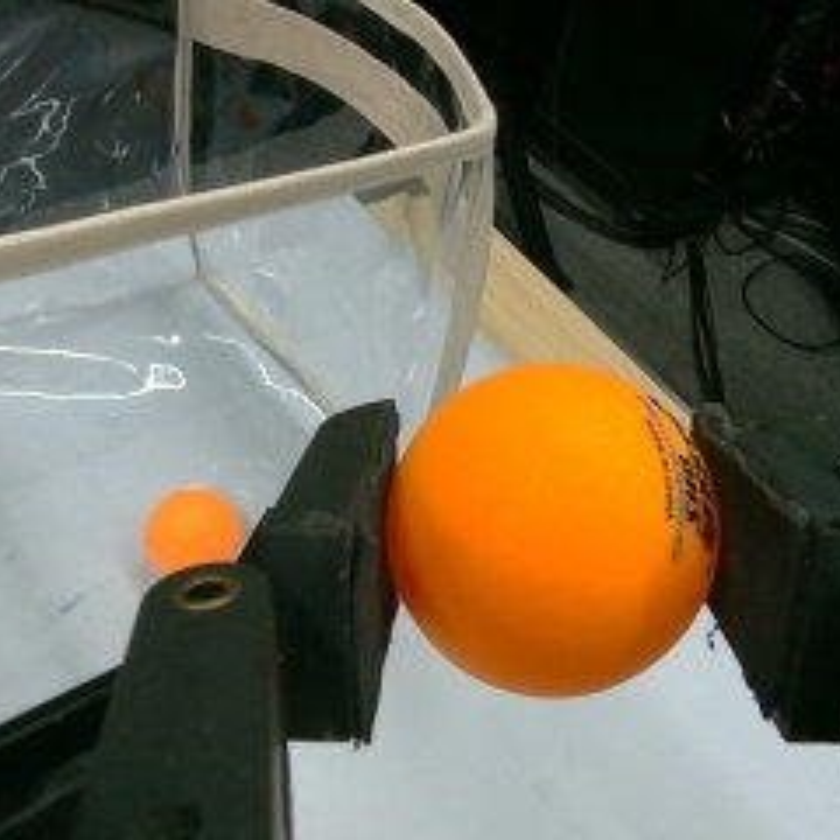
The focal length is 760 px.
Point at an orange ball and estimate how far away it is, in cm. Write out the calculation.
Position in the image: (197, 530)
Opposite edges: (143, 537), (239, 516)
Size in pixels = sqrt((239 - 143)^2 + (537 - 516)^2) = 98 px
Real size: about 3.9 cm
Distance = focal length * real size / size in pixels = 760 * 3.9 / 98 = 30.2 cm
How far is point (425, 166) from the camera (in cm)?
22.1
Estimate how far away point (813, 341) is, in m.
1.571
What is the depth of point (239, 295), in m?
0.447
